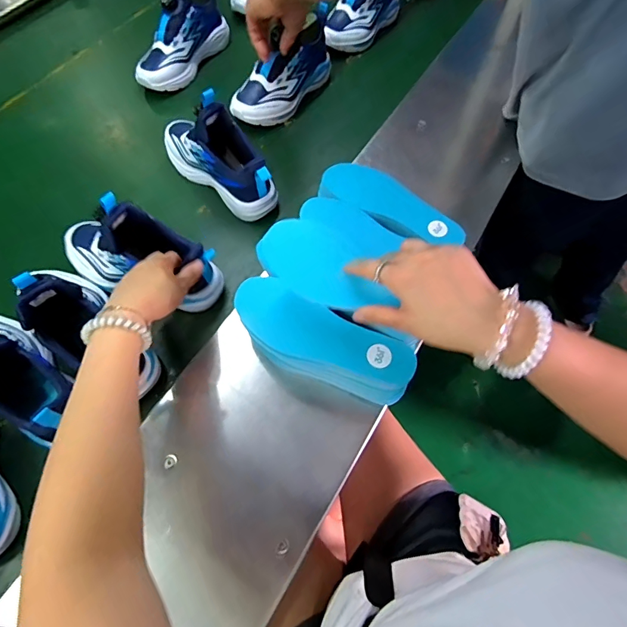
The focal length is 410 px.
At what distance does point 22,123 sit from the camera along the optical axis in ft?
2.437

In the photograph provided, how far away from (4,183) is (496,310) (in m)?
0.831

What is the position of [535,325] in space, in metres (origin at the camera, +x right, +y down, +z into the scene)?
(0.173, 0.009, 0.317)

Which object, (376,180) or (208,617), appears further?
(376,180)

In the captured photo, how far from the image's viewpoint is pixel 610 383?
336mm

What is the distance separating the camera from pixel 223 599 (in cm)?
42.4

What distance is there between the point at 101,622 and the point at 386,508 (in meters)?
0.435

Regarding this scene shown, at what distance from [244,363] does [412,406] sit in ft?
2.524

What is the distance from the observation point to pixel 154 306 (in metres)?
0.408

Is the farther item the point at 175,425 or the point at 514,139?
the point at 514,139

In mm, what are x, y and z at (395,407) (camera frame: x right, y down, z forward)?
(236, 273, 1178)

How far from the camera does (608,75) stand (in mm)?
483

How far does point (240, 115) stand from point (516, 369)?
61.4 centimetres

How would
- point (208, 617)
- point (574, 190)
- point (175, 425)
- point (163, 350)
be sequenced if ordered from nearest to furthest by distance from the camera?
point (208, 617)
point (175, 425)
point (163, 350)
point (574, 190)

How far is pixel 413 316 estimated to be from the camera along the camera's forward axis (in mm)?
341

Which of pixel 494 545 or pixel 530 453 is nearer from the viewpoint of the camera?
pixel 494 545

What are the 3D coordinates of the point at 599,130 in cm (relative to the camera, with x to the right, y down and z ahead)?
(37.9, -24.2, 54.0)

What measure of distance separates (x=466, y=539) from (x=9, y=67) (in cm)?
114.7

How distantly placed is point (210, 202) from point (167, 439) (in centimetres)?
39.3

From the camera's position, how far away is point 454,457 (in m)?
1.154

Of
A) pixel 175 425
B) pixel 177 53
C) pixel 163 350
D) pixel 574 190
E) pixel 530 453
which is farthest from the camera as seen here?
pixel 530 453

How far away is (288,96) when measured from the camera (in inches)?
28.30

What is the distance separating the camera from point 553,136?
587 mm
